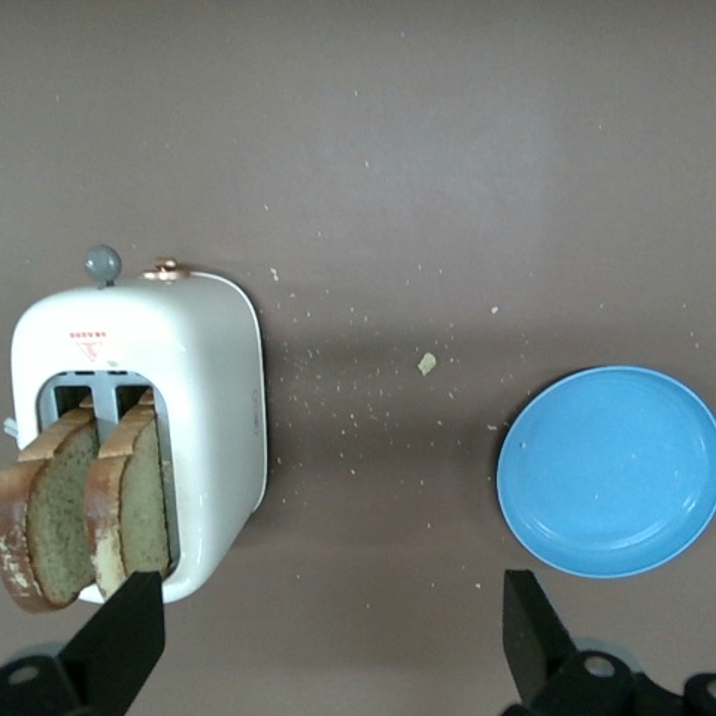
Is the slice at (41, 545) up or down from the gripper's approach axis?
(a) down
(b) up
(a)
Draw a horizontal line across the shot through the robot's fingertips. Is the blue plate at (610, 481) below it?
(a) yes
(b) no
(b)
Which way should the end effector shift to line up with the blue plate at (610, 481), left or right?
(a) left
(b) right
(b)
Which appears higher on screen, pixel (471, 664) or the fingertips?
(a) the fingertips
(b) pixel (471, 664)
(a)
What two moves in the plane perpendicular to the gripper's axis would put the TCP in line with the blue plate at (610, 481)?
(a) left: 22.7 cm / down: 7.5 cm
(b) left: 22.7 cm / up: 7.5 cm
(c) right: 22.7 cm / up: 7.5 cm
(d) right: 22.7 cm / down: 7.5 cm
(d)
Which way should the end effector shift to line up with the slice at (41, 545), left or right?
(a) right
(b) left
(b)
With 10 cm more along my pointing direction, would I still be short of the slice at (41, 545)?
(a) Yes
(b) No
(a)
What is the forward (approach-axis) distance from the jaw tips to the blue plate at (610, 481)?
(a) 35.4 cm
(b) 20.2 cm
(a)
